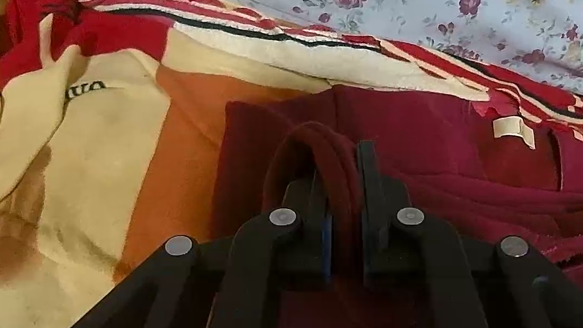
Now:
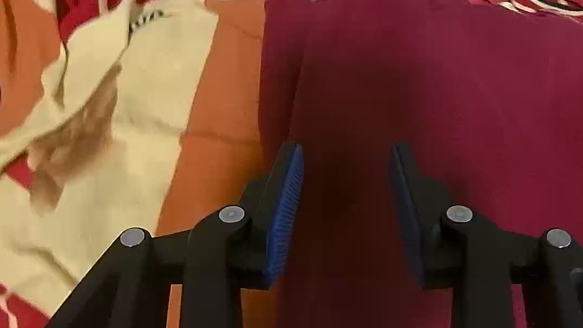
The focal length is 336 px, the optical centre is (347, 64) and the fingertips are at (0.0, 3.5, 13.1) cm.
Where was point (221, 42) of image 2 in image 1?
[169, 140]
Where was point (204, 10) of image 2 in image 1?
[154, 87]
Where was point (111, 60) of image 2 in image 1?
[42, 138]
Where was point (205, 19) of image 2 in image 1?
[154, 102]
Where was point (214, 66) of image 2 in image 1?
[158, 174]
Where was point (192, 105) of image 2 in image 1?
[130, 226]
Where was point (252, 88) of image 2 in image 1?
[200, 216]
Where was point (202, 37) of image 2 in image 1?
[148, 128]
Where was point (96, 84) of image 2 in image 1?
[25, 165]
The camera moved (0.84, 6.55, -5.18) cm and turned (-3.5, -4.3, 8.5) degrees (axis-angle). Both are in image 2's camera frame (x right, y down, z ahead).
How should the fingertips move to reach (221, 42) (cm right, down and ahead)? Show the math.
In image 1: (169, 140)
Lens distortion: too large to triangulate
Estimated depth ≈ 23.7 cm
Right of the camera ≈ -9.4 cm
Down from the camera ≈ -1.6 cm
Offset = (right, down, depth) - fingertips = (-9.4, -1.6, 23.7) - (0.0, 3.5, 13.1) = (-9.4, -5.1, 10.6) cm
Between the fingers? no
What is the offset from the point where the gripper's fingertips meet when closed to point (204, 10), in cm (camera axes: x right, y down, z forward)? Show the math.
In image 1: (154, 87)
Lens distortion: too large to triangulate
Estimated depth ≈ 25.7 cm
Right of the camera ≈ -11.9 cm
Down from the camera ≈ -4.5 cm
Offset = (right, down, depth) - fingertips = (-11.9, -4.5, 25.7) - (0.0, 3.5, 13.1) = (-11.9, -8.0, 12.6) cm
Between the fingers? no
